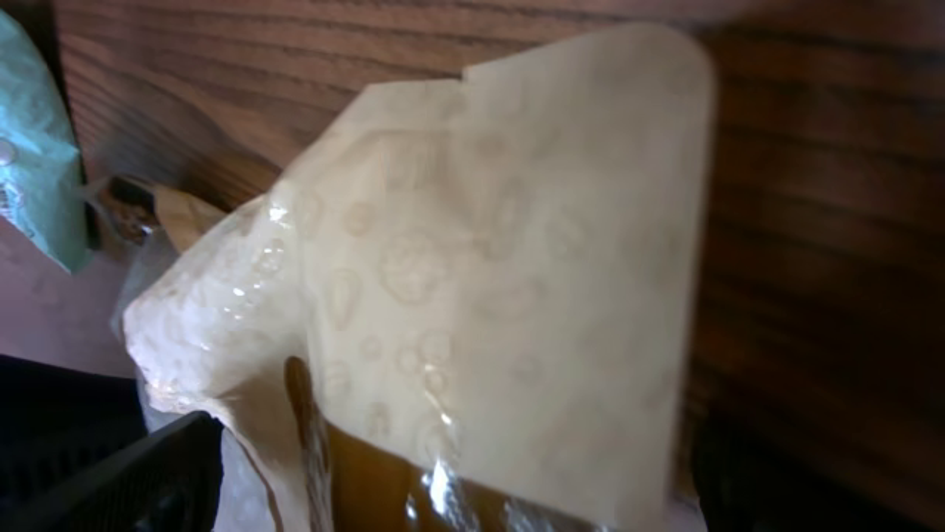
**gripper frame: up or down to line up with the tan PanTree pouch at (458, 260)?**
Go up.

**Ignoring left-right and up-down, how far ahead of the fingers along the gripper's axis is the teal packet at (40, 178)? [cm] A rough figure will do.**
Still 13 cm.

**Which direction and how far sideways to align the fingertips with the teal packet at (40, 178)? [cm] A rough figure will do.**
That's 19 cm left.

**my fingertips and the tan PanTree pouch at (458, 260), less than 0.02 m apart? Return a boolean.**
false

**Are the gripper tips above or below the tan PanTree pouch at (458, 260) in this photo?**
The gripper tips appear below the tan PanTree pouch at (458, 260) in the photo.

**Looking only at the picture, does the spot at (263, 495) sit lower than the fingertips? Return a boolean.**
True.

